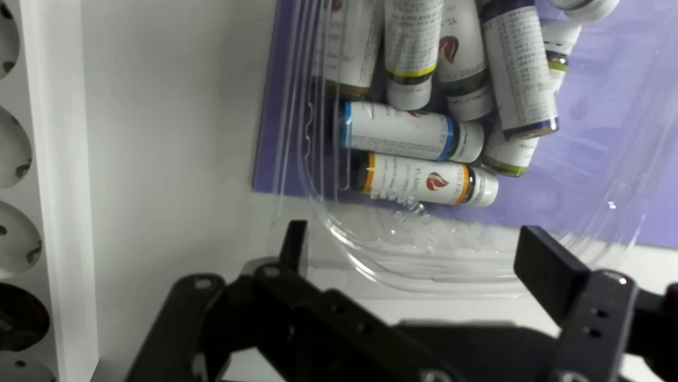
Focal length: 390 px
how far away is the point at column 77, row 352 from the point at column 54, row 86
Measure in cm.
About 14.5 cm apart.
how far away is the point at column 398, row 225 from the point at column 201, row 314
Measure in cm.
About 16.0 cm apart.
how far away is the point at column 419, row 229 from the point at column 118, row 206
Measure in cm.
About 17.3 cm apart.
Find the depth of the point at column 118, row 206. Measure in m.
The depth is 0.210 m.
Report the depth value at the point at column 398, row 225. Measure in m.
Roughly 0.239 m.
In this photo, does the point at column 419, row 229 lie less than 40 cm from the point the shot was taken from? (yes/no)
yes
